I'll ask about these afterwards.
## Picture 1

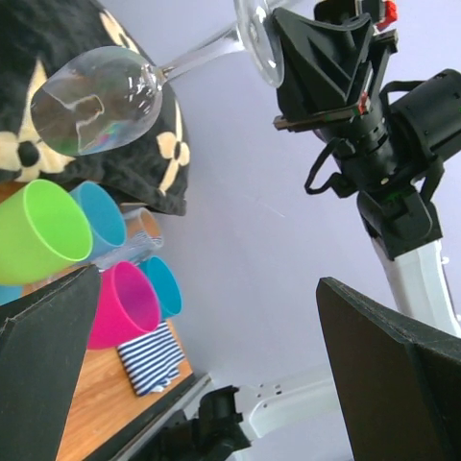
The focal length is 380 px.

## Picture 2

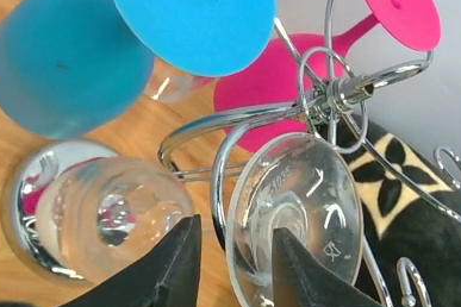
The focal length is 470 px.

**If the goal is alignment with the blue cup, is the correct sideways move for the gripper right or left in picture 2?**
Left

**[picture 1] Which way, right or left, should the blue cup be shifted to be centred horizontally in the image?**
Right

